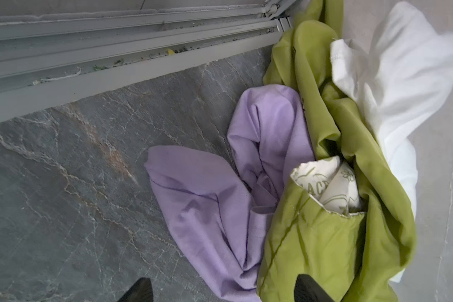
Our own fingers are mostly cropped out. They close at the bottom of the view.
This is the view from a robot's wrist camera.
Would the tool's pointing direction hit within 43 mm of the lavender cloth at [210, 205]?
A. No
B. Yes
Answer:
B
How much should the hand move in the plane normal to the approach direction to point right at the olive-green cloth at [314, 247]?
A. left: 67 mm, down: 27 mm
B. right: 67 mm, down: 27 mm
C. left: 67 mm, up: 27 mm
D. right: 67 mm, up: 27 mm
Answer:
B
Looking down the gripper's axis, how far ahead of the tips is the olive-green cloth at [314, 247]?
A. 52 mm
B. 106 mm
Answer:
A
